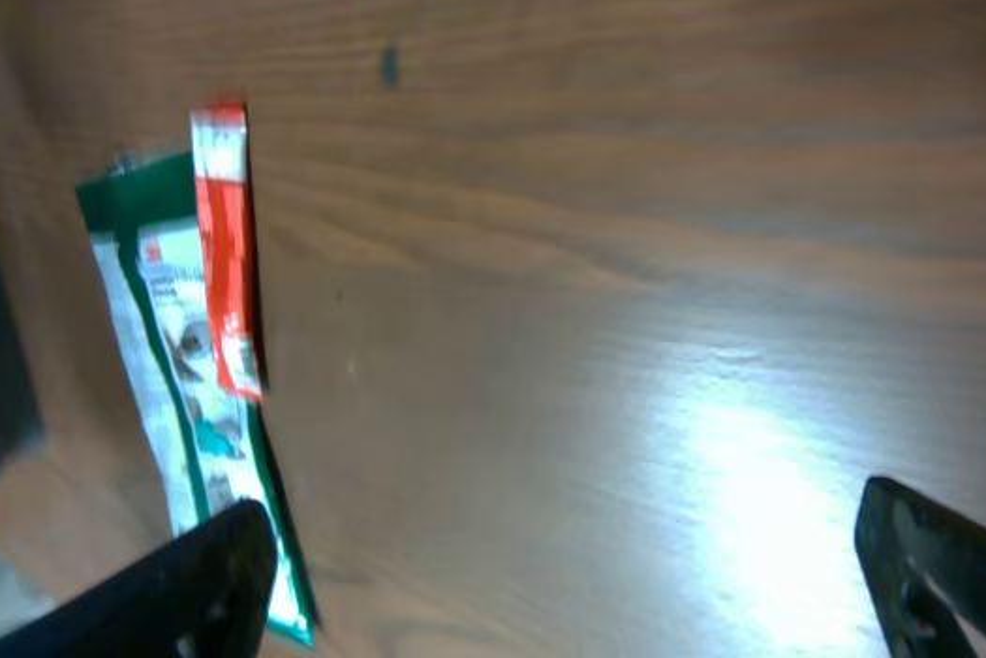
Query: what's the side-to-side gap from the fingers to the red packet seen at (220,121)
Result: 0.159 m to the left
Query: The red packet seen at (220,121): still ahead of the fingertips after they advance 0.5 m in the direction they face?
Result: No
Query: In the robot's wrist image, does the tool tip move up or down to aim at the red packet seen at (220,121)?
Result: Up
